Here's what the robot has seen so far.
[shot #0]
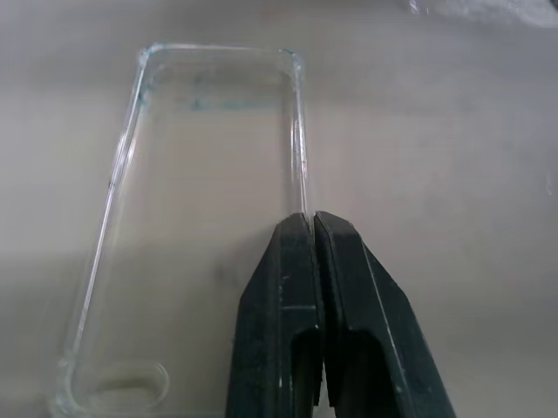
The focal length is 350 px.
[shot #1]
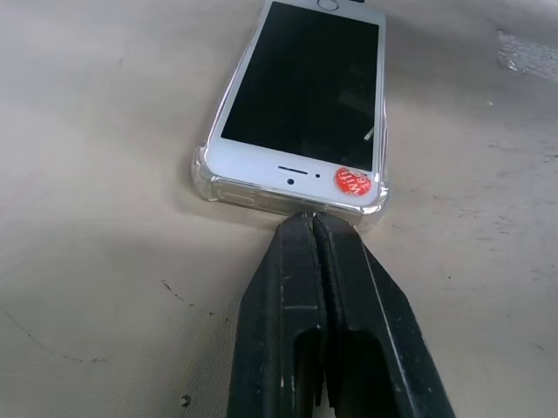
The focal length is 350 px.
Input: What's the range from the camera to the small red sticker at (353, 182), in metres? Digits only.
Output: 0.108
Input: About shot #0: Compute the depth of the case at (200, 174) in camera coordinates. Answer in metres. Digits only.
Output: 0.110
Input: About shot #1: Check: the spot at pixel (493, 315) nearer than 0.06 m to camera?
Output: no
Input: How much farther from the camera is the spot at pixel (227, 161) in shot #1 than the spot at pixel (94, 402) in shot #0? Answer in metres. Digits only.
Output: 0.027
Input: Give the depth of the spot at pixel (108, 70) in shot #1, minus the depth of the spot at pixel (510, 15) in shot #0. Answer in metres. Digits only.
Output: -0.027
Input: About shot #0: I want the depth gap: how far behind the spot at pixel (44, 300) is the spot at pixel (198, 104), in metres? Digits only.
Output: 0.036
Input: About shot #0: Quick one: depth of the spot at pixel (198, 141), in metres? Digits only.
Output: 0.116
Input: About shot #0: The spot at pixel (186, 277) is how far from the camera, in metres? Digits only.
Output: 0.094
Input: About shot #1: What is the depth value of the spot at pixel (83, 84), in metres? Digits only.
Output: 0.127
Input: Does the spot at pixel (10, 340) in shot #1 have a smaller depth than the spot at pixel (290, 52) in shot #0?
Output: yes
